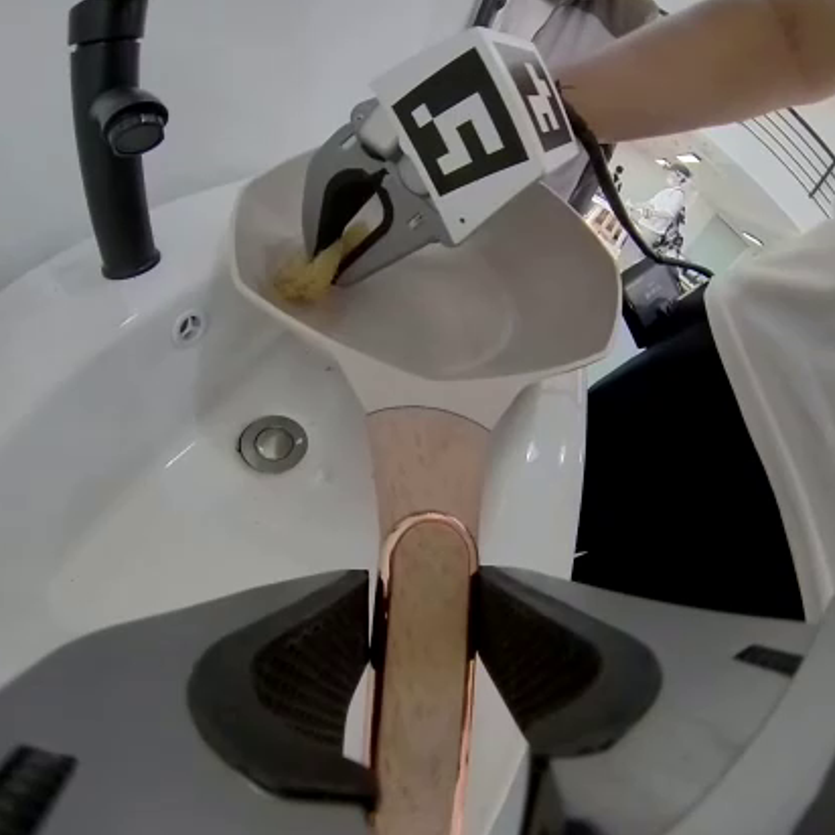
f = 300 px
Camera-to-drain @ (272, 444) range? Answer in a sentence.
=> The range from the camera to the drain @ (272, 444) is 25.0 cm.
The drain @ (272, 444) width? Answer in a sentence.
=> Side to side, the width of the drain @ (272, 444) is about 5.3 cm.
